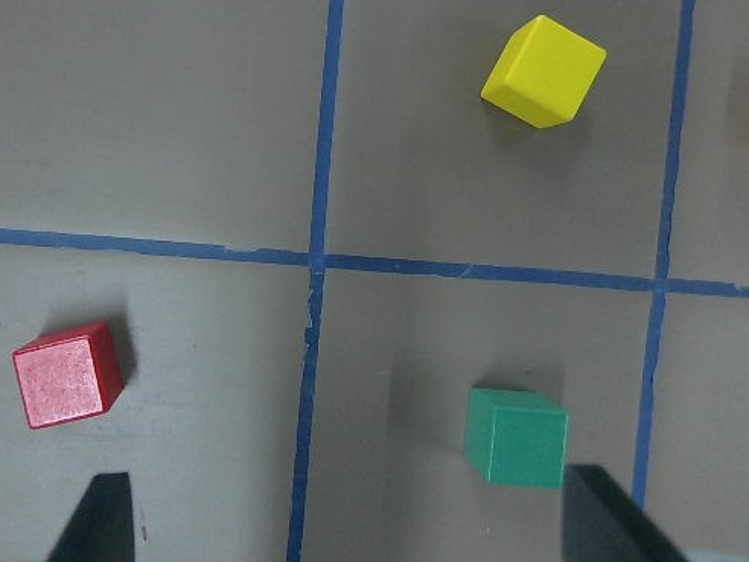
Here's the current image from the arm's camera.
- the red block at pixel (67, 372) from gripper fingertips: 31 centimeters
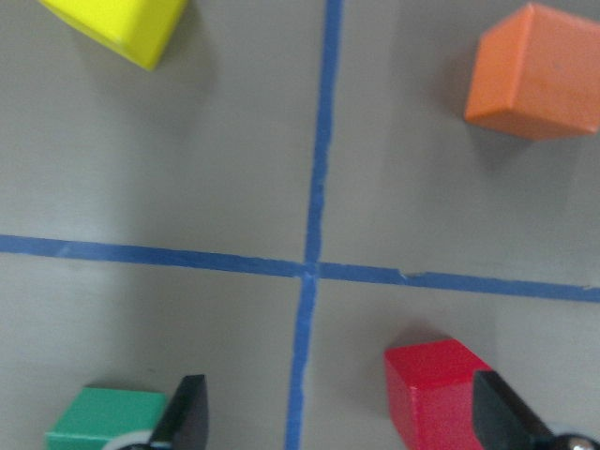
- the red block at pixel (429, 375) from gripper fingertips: 10 centimeters
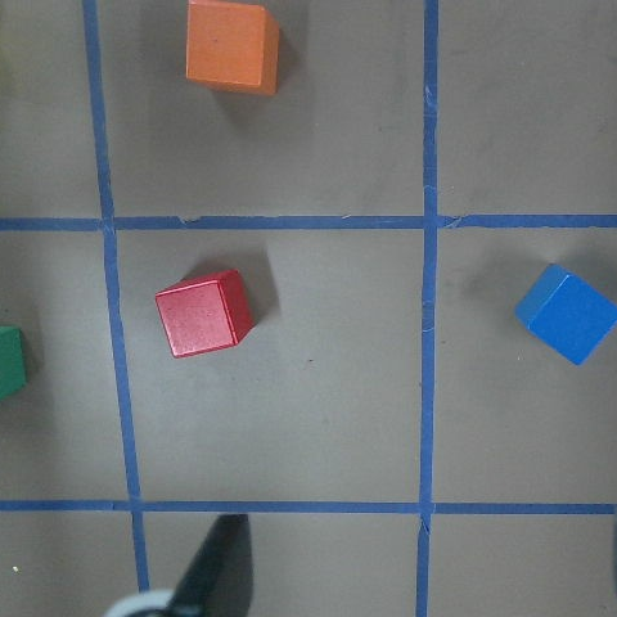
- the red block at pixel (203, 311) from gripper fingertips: 30 centimeters
